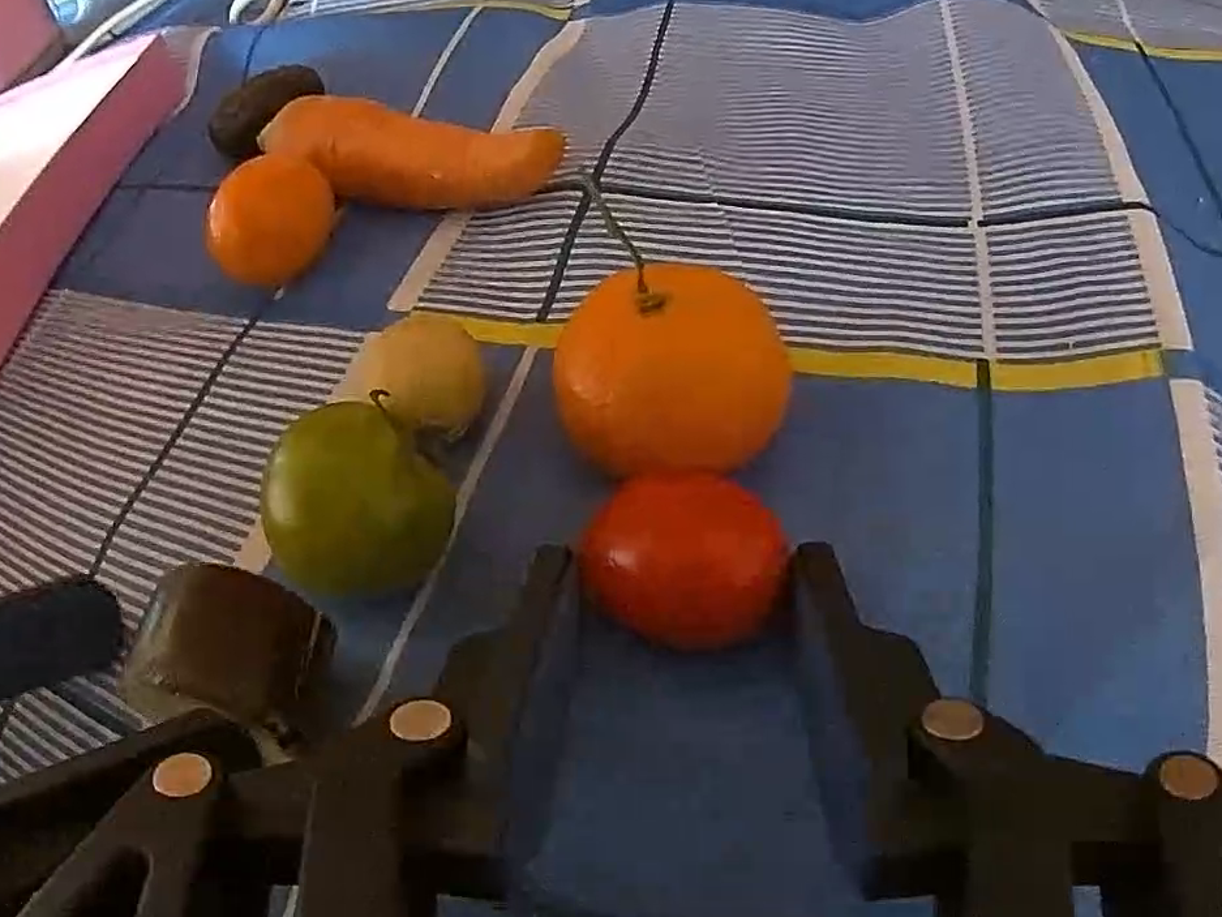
If two balls were rolled at equal speed straight from the camera, one to the red tomato seen at (682, 558) and one to the carrot, which object would be hit first, the carrot or the red tomato seen at (682, 558)?

The red tomato

In standard image pixel coordinates, would the check x(the carrot) > x(the red tomato seen at (682, 558)) pass?

No

Does the carrot fall short of being as far from the camera as the orange seen at (668, 381)?

No

If the robot kept only the right half of the image, would the dark round fruit seen at (247, 111) still be visible?

No

When a scanner sweeps this picture from top to bottom, does it reach the orange seen at (668, 381) later than the dark round fruit seen at (247, 111)?

Yes

Which thirds line would the carrot have to cross the centre of the frame to reach: left or right?

Right

